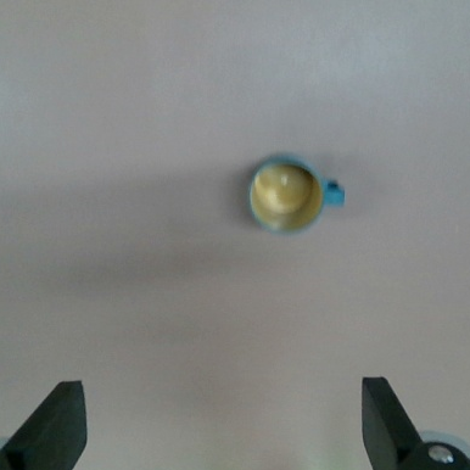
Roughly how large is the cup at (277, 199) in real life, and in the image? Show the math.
Real size ≈ 9.3 cm
Edges: (252, 215), (318, 173)
Size in the image = sqrt((318 - 252)^2 + (215 - 173)^2) = 78 px
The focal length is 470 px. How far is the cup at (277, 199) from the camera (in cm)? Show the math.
Depth = focal length * real size / size in the image = 470 * 9.3 / 78 = 56.0 cm
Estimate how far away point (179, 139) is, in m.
0.58
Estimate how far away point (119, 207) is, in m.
0.61
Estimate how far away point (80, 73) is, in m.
0.57
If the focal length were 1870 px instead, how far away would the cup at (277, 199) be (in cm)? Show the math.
Depth = focal length * real size / size in the image = 1870 * 9.3 / 78 = 223.0 cm
